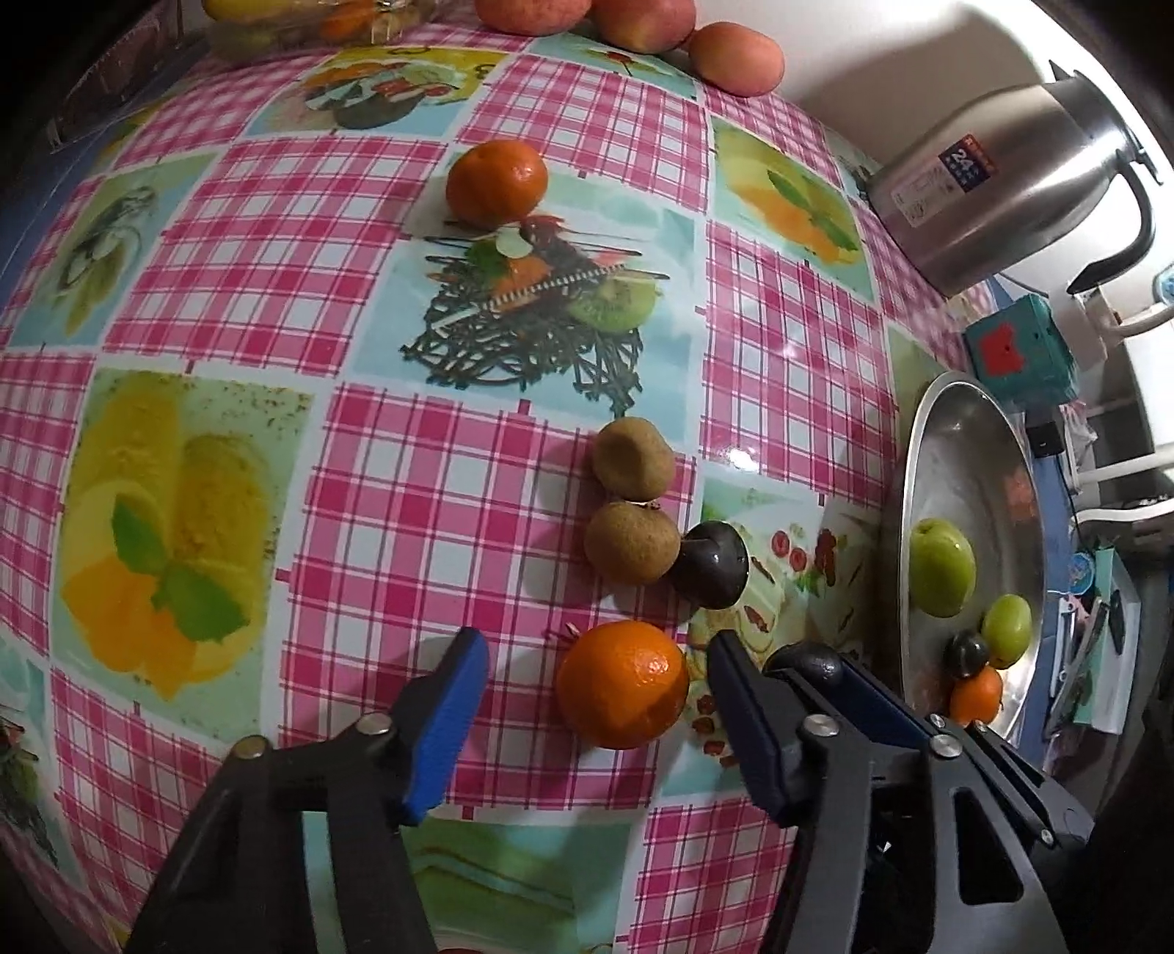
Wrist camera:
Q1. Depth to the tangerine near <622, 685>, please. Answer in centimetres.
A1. 10.5

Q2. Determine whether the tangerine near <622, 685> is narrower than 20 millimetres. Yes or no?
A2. no

